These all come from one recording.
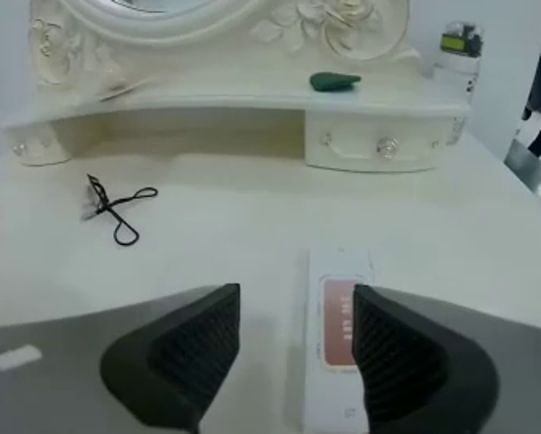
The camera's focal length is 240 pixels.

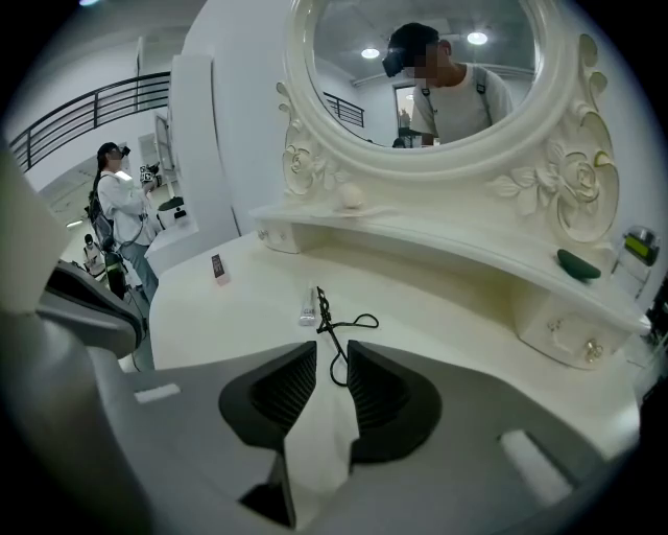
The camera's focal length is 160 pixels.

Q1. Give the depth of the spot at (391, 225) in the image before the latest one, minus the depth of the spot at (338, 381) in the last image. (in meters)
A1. 0.089 m

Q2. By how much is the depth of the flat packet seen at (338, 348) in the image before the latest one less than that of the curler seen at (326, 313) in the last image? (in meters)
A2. 0.051 m

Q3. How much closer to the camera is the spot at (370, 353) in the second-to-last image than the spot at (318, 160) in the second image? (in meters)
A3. 0.227 m

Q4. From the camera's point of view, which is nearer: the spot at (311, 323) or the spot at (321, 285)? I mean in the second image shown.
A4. the spot at (311, 323)

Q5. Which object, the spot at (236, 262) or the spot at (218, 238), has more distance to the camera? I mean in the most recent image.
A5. the spot at (218, 238)

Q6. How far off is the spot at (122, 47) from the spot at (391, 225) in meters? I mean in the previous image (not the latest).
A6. 0.437 m

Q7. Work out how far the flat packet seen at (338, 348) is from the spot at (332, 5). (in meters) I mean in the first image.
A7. 0.340 m

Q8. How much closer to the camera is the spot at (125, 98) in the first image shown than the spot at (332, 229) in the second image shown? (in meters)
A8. 0.112 m

